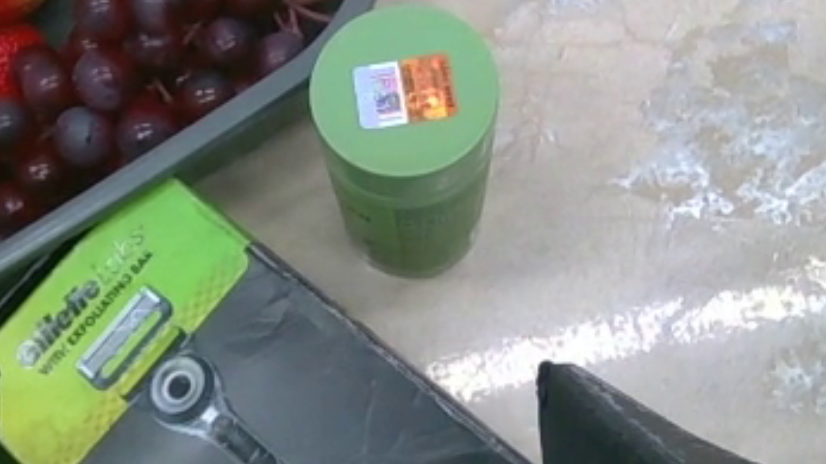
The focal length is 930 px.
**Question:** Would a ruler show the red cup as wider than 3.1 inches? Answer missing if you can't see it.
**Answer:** missing

